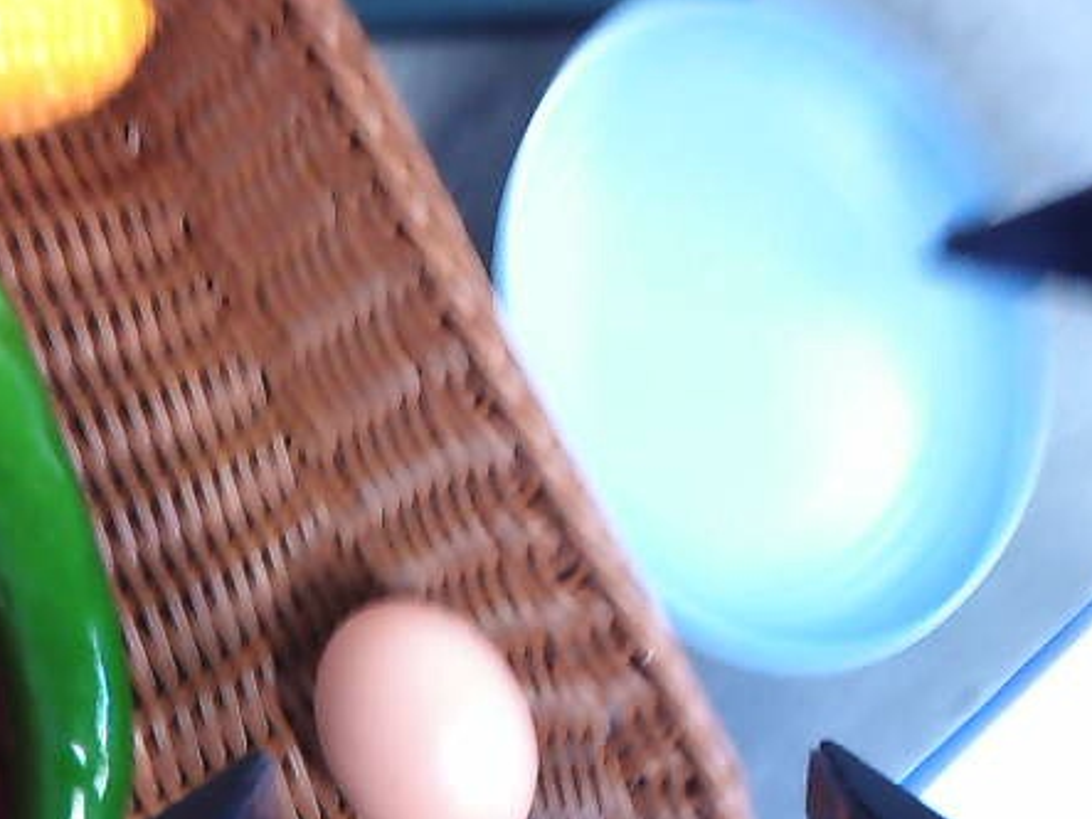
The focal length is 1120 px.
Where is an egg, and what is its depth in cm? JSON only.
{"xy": [420, 706], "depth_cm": 22.9}
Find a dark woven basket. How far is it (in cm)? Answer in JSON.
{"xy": [235, 260], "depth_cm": 26.7}
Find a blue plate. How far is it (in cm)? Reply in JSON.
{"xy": [799, 403], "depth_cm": 39.4}
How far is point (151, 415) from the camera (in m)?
0.252
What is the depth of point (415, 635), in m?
0.238
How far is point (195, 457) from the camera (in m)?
0.254
